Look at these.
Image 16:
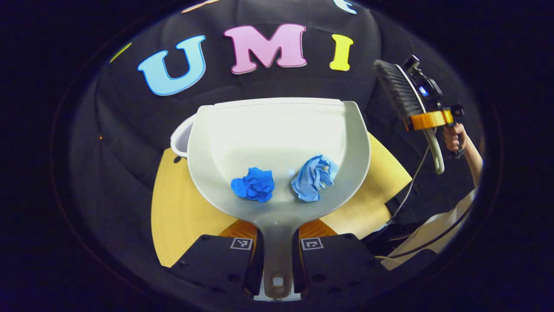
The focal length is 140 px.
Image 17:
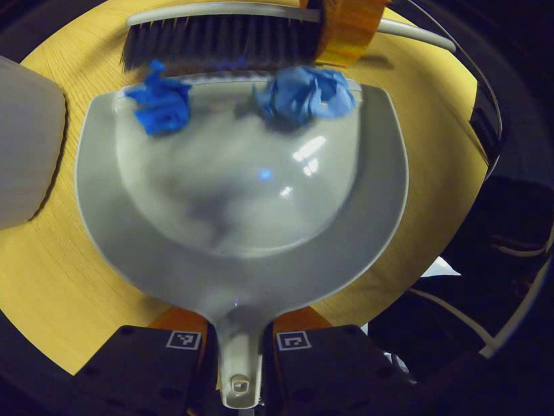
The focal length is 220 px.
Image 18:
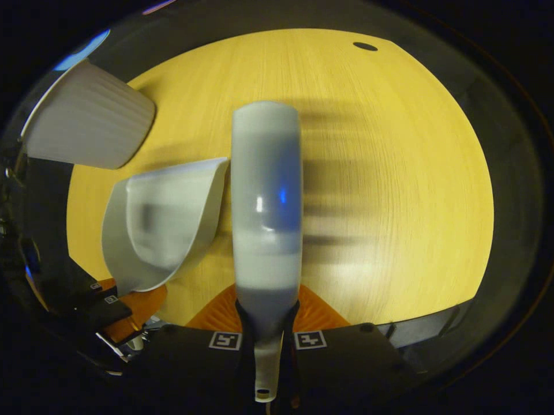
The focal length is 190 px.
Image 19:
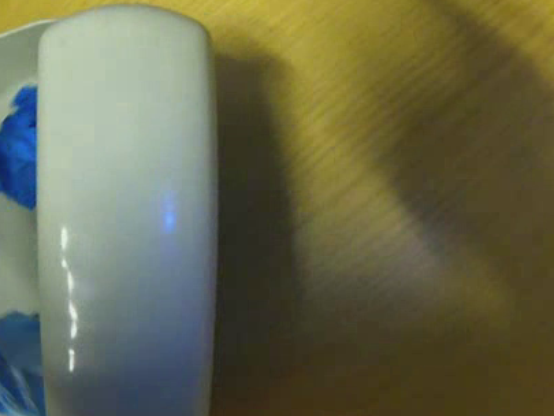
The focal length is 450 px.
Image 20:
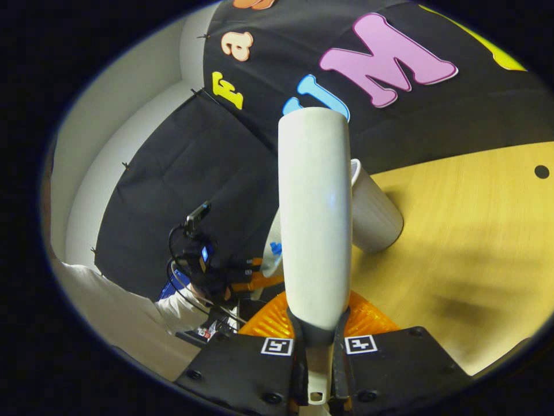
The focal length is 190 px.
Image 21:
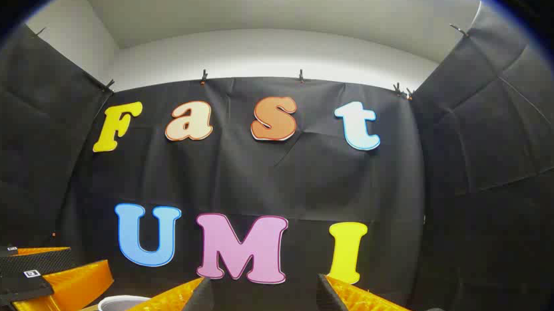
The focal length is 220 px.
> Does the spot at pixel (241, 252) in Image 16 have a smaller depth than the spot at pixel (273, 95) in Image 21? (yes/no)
Yes.
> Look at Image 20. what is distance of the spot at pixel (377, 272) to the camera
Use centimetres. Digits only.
42.9
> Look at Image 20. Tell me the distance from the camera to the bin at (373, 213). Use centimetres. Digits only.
42.9
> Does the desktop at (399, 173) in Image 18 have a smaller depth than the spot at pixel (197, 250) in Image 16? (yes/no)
No.
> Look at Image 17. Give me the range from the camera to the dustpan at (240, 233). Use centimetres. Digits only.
13.9
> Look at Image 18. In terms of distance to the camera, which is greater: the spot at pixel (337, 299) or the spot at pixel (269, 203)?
spot at pixel (337, 299)
